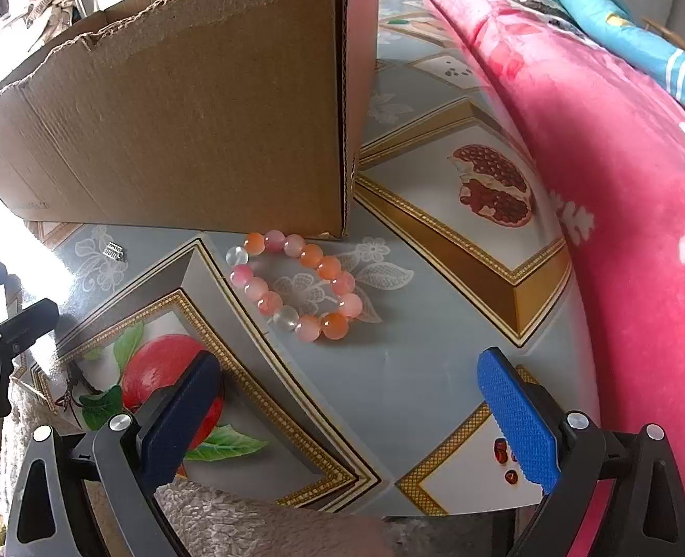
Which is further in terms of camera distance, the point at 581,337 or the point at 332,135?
the point at 581,337

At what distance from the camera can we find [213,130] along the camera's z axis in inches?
3.55

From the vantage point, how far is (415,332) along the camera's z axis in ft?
0.409

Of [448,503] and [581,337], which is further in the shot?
[581,337]

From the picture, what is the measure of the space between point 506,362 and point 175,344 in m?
0.128

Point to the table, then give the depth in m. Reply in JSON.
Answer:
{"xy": [425, 321], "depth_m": 0.126}

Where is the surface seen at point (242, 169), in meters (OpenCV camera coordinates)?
(-0.037, -0.039, 0.107)

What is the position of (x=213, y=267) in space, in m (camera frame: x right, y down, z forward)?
(-0.062, -0.005, 0.144)

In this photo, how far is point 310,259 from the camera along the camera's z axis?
0.137 m

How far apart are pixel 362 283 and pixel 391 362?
0.035 meters

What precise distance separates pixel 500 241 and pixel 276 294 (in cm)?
10.7

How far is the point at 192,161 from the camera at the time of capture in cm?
10.4

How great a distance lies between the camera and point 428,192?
0.513 ft

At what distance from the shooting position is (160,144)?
0.096m

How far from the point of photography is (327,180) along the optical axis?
0.112 metres

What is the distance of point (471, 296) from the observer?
12.9cm

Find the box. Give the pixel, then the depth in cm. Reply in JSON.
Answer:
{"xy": [197, 114], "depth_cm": 8.4}

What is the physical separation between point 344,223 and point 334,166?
1.31 inches

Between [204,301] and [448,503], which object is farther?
[204,301]
